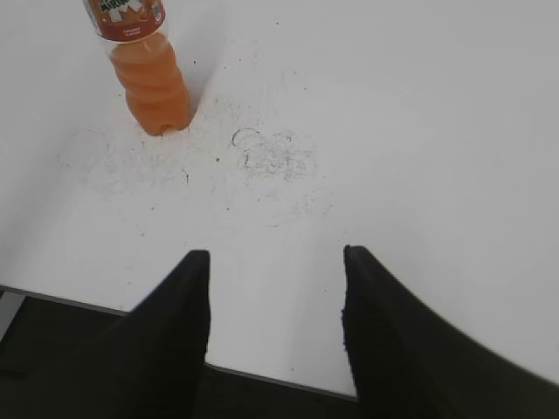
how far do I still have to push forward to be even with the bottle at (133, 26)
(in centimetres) 24.0 centimetres
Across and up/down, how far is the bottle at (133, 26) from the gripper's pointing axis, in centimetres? left: 10.0 centimetres, then up: 5.4 centimetres
